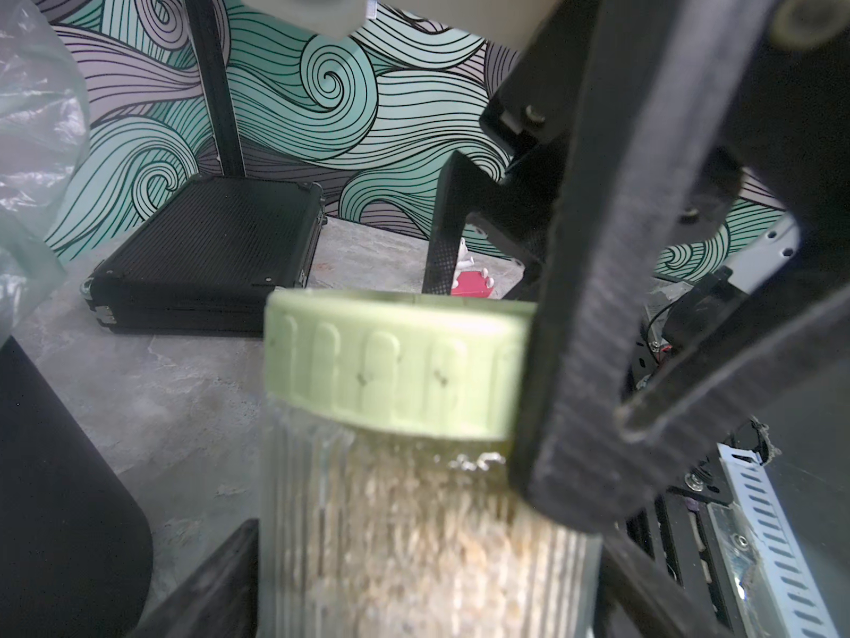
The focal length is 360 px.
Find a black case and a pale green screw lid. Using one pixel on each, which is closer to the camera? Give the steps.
Black case: pixel (227, 244), depth ≈ 44.4 cm
Pale green screw lid: pixel (393, 362), depth ≈ 4.8 cm
Depths: 4.8 < 44.4
Closer: pale green screw lid
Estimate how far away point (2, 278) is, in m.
0.104
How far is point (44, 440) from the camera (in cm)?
16.5
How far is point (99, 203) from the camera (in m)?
0.522
